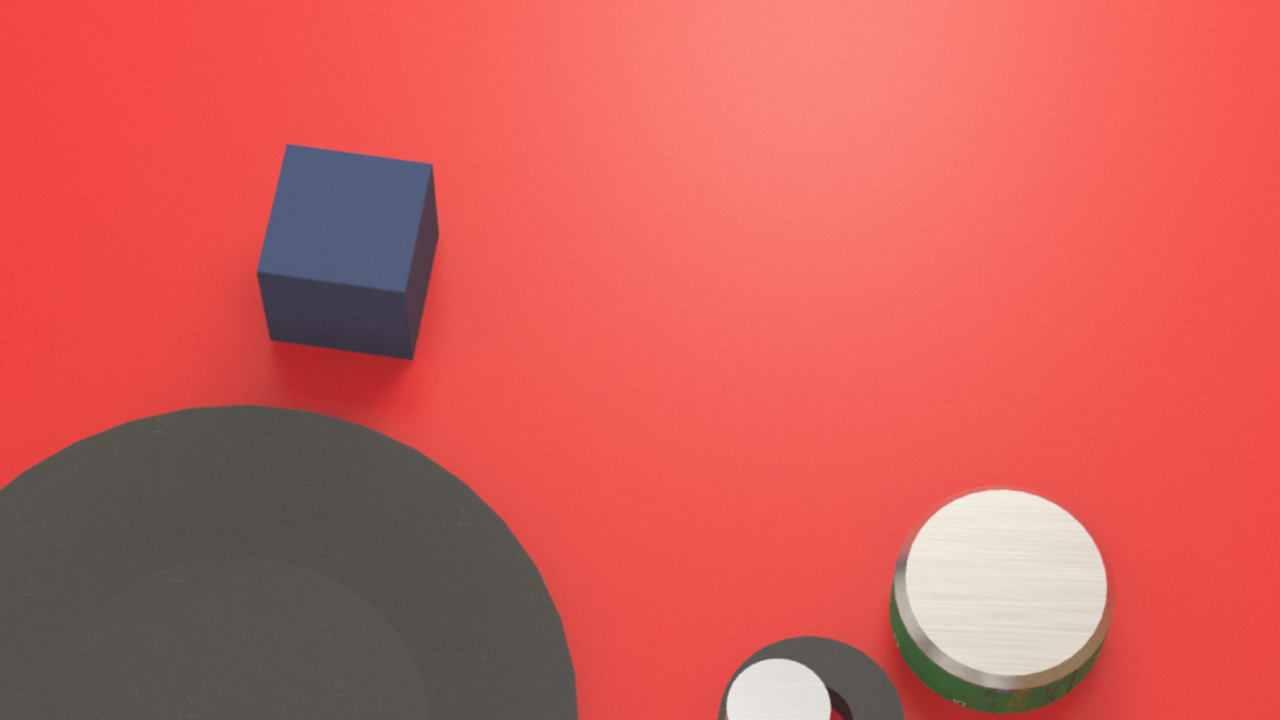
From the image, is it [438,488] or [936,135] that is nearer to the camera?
[438,488]

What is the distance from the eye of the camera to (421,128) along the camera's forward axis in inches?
54.42

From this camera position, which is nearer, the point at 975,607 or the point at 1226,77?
the point at 975,607

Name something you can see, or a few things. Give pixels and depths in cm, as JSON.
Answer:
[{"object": "cube", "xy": [349, 251], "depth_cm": 128.8}]

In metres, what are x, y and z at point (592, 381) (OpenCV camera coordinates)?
(-0.019, 0.009, 1.329)

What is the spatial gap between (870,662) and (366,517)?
0.21 meters

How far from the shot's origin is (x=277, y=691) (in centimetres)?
126.4

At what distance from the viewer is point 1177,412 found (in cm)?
132.5

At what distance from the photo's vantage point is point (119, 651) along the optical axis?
1.27 meters

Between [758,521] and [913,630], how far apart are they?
8.9 cm

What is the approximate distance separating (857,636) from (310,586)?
8.47 inches

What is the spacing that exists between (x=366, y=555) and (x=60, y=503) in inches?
4.78

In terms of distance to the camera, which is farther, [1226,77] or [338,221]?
[1226,77]

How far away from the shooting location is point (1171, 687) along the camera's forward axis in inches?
50.07

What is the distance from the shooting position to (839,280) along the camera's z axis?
1.35 m

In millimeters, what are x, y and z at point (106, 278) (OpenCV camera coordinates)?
(-220, -34, 1349)

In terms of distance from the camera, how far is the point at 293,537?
1.29 m

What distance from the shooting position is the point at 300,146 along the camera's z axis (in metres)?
1.31
